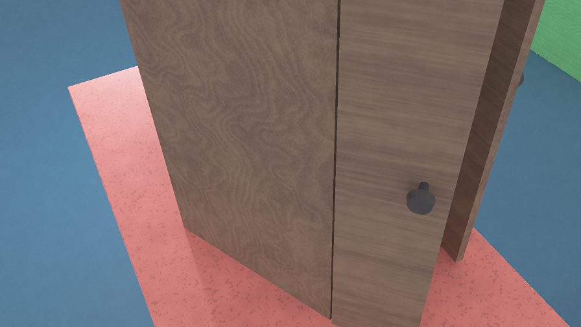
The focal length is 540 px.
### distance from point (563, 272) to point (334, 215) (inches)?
47.9 inches

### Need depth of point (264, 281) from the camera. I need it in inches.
33.2 inches

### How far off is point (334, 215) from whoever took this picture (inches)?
24.7 inches

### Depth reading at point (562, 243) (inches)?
64.3 inches

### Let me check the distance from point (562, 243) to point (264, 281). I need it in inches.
46.0 inches

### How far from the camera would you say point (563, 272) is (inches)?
61.6 inches

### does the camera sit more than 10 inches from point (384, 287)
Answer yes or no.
yes

